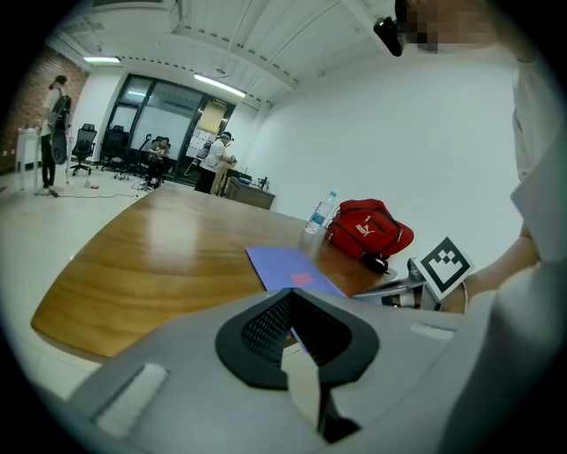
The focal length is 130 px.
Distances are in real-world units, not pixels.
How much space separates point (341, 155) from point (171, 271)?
1.20 m

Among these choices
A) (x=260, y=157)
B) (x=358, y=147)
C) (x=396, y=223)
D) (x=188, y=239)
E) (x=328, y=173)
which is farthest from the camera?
(x=260, y=157)

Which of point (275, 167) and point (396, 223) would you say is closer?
point (396, 223)

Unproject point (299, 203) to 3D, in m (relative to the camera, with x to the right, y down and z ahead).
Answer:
(0.128, -0.211, 1.291)

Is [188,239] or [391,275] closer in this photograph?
[188,239]

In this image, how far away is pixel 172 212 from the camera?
0.26m

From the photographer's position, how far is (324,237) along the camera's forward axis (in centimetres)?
65.6

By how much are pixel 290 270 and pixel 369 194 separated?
0.79 m

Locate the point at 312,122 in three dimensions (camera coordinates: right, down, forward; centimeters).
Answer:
(30.9, -119.8, 132.8)

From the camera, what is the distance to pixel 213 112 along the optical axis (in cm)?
258.6

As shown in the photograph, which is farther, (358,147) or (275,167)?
(275,167)

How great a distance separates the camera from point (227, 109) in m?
2.69

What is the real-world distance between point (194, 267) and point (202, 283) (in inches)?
1.21

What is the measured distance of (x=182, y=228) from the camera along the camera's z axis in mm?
226

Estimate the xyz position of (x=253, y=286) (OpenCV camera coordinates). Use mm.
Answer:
(-46, 88, 178)

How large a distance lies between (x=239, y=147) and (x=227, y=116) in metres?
0.96

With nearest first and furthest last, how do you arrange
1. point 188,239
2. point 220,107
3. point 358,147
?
1. point 188,239
2. point 358,147
3. point 220,107

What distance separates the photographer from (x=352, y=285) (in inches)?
11.23

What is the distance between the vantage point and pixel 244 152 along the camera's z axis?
314.0 centimetres

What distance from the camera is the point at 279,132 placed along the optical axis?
192.4 cm

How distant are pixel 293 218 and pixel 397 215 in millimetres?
592

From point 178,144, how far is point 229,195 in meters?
2.65

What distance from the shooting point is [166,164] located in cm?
257.9
